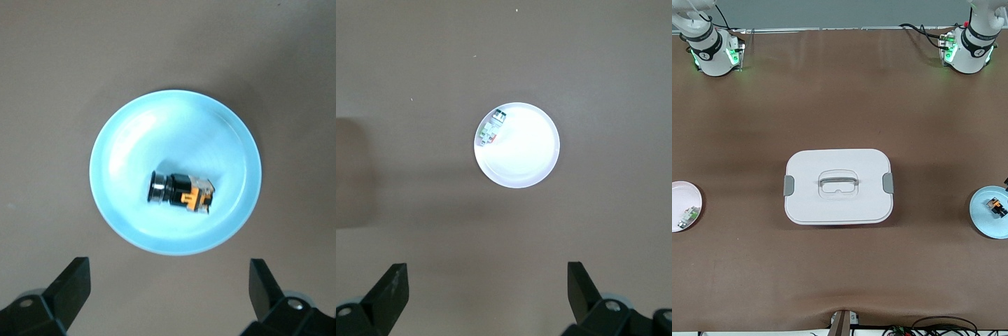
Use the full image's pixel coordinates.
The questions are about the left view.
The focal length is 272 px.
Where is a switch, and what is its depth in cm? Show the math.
Location: (180, 193)
Edges: (150, 184), (212, 198)
Span in pixels = sqrt((212 - 150)**2 + (198 - 184)**2) = 64 px
Actual span ~ 6.5 cm
Depth = focal length * actual span / span in pixels = 272 * 6.5 / 64 = 27.6 cm
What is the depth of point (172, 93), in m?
0.272
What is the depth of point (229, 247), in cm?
33.6
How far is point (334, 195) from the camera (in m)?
0.318
